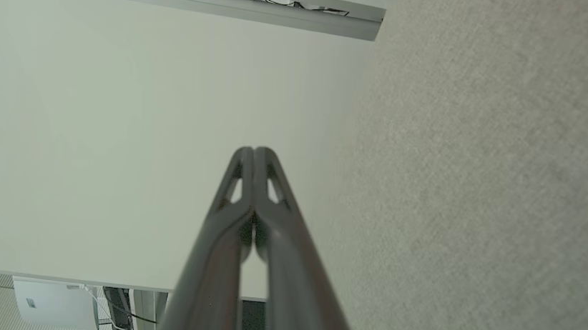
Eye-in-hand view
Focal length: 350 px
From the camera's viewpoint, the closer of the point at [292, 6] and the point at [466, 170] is the point at [466, 170].
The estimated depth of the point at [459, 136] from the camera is 22 centimetres.
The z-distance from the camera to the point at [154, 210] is 96 centimetres.
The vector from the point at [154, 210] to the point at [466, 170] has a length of 91 centimetres.
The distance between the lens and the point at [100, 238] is 103 centimetres.
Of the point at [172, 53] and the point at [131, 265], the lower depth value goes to the point at [172, 53].
